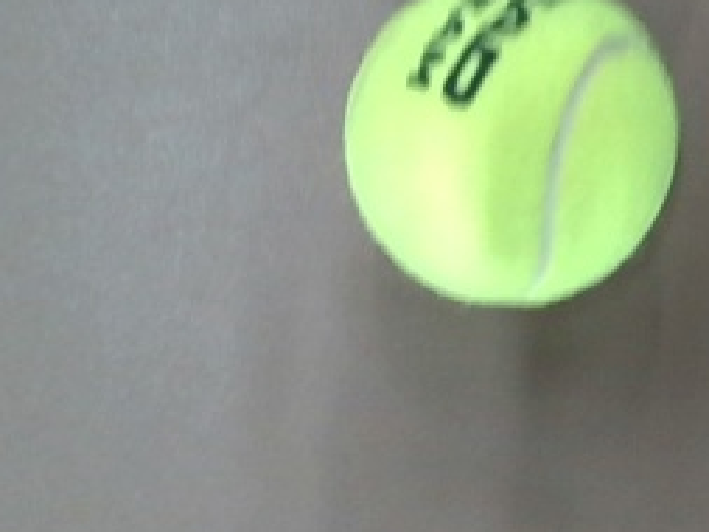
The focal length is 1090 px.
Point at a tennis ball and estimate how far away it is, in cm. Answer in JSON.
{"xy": [508, 119], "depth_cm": 18.6}
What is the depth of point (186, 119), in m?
0.239
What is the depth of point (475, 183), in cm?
18.8
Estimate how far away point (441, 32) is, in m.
0.193
